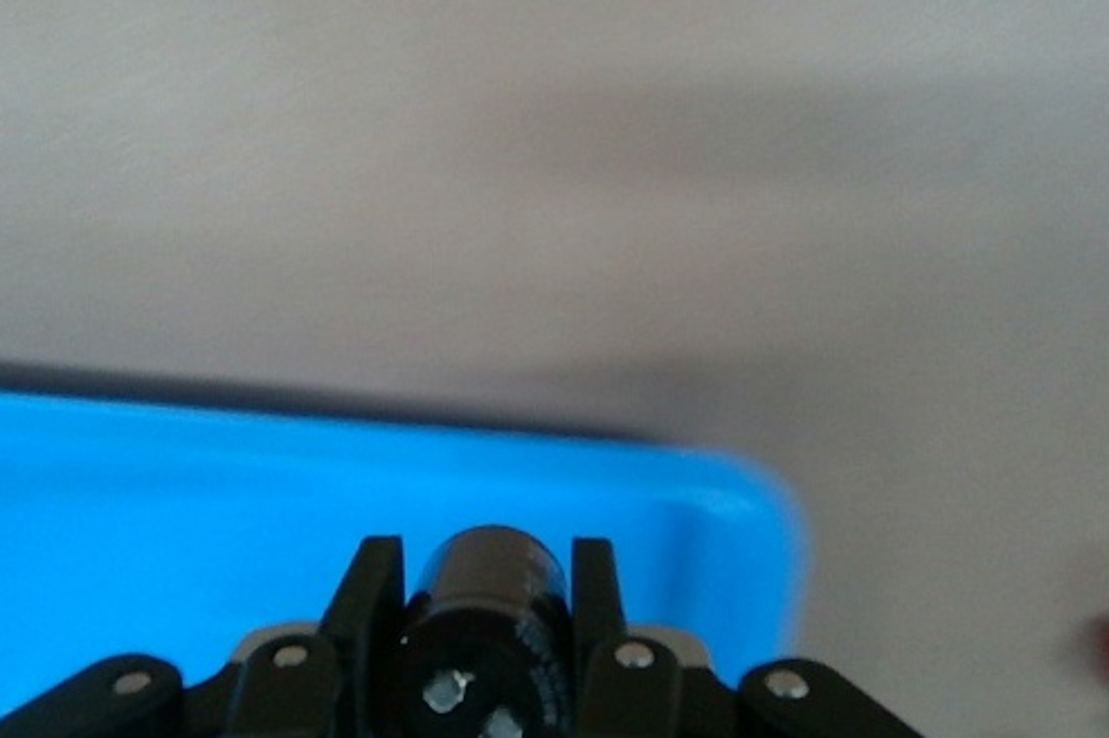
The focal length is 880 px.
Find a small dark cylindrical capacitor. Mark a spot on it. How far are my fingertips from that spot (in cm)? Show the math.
Where the fingertips would meet: pixel (483, 618), depth ≈ 16.4 cm
Small dark cylindrical capacitor: pixel (473, 718), depth ≈ 12.4 cm
Ahead = object depth − fingertip depth = 12.4 − 16.4 = -4.0 cm
Right of the fingertips ≈ 0.1 cm
Down from the fingertips ≈ -0.1 cm
Total distance = √(ahead² + right² + down²) = √((-4.0)² + 0.1² + (-0.1)²) = 4.0 cm
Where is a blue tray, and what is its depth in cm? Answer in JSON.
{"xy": [7, 538], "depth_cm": 28.1}
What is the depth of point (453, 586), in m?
0.134
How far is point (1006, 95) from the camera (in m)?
0.275
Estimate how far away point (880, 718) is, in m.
0.103
